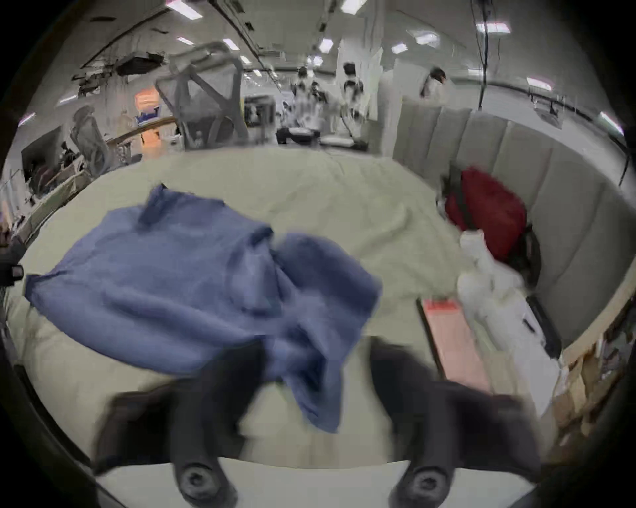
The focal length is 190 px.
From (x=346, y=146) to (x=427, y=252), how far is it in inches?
103.95

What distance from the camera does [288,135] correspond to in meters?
2.999

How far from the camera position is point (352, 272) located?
19.6 cm

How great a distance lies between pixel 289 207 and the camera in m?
0.361

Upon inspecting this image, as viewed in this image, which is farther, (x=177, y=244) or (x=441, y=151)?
(x=441, y=151)

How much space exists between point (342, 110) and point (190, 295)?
9.711 feet

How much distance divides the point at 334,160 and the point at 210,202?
0.564m

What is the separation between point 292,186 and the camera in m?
0.443

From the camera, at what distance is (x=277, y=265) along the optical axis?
20.2 cm

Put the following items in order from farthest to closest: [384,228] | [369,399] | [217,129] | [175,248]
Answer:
[217,129], [384,228], [175,248], [369,399]

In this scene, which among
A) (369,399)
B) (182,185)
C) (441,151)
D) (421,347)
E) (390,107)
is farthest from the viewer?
(390,107)

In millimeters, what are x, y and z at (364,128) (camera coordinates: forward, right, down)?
(2862, 852, -2292)

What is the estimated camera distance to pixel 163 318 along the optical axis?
0.456 feet

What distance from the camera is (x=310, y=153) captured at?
0.753m

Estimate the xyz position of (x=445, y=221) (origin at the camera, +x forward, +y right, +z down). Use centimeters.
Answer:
(41.8, 33.5, -8.6)

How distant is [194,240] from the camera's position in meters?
0.244

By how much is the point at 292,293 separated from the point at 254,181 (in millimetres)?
379

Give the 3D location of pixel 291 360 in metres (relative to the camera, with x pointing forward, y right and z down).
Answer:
(0.125, -0.020, 0.079)

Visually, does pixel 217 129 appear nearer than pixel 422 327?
No

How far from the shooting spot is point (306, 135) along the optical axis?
306.6 centimetres

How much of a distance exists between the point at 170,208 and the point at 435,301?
477 mm

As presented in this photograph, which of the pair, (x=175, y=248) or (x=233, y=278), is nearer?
(x=233, y=278)

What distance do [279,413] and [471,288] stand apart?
0.315m
